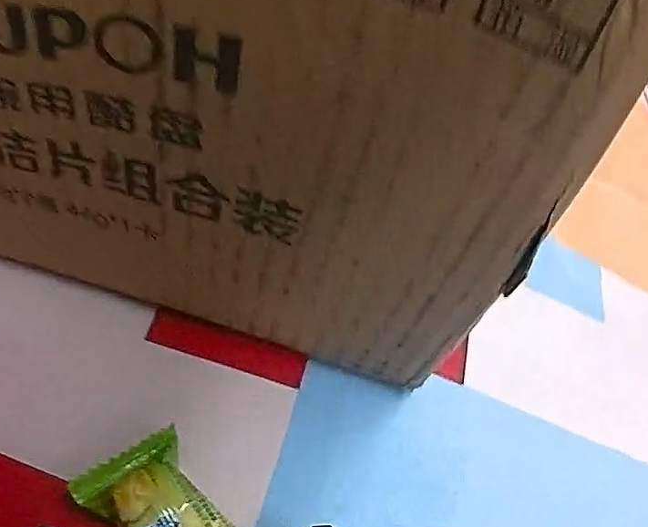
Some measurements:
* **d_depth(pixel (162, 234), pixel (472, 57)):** 2.0 in
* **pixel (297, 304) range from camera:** 5.4 in
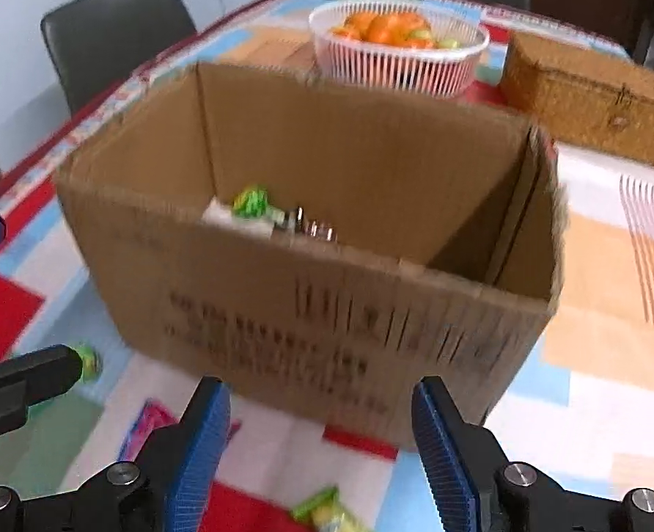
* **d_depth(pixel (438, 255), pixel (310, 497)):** 3.4 in
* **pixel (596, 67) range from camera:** 18.2 in
